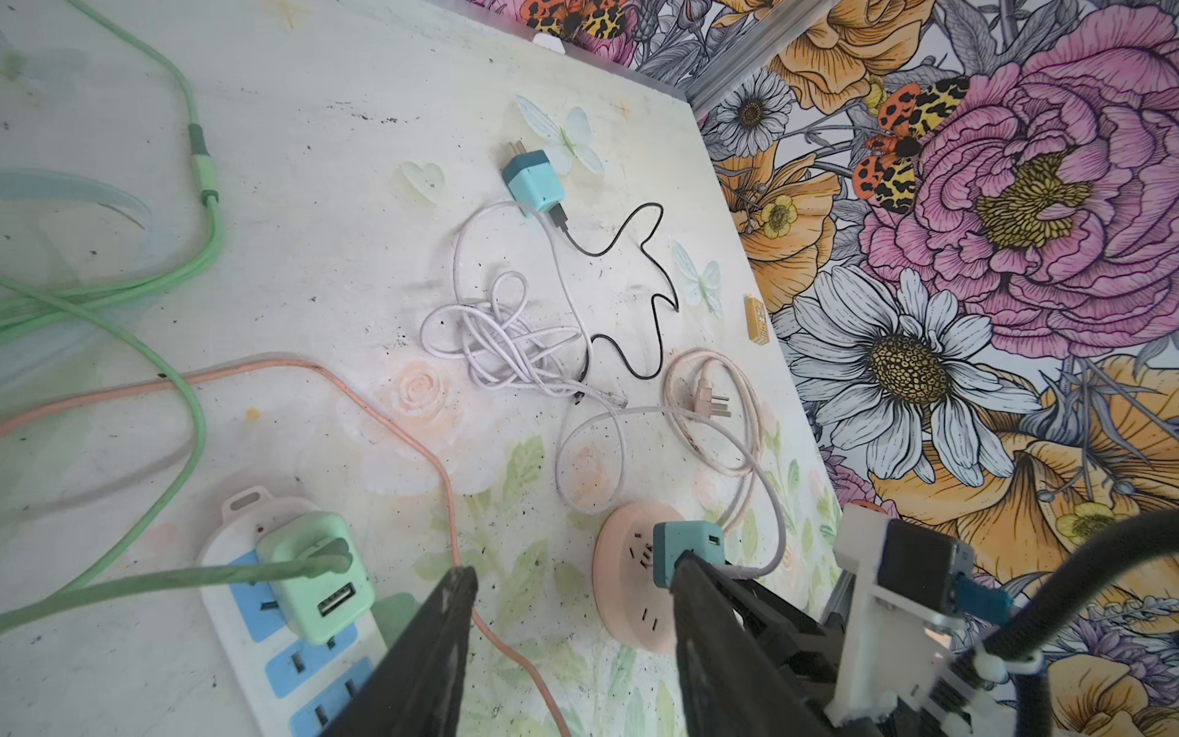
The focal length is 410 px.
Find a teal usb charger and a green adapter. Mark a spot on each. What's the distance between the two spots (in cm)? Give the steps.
Teal usb charger: pixel (530, 177), depth: about 36.0 cm
Green adapter: pixel (325, 602), depth: about 15.6 cm
Gap across the image: about 23.7 cm
Depth gap = 36.0 - 15.6 = 20.4 cm
Straight-line distance = sqrt(gap across the image^2 + depth gap^2) = sqrt(23.7^2 + 20.4^2) = 31.3 cm
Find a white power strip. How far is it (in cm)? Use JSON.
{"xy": [300, 682], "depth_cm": 17.9}
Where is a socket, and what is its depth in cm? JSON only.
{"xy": [632, 602], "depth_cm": 30.1}
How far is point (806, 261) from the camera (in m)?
0.678
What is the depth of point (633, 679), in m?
0.319
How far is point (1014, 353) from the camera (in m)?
0.529
